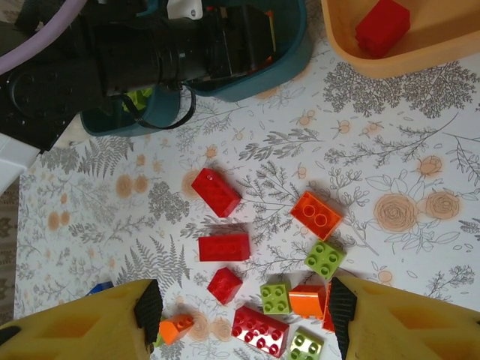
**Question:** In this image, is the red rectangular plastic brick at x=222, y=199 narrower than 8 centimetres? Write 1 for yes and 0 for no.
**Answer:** 1

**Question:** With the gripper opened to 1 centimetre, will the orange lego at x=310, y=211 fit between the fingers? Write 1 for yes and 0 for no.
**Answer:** 0

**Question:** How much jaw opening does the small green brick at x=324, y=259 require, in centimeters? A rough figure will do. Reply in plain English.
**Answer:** Looks like 3 centimetres.

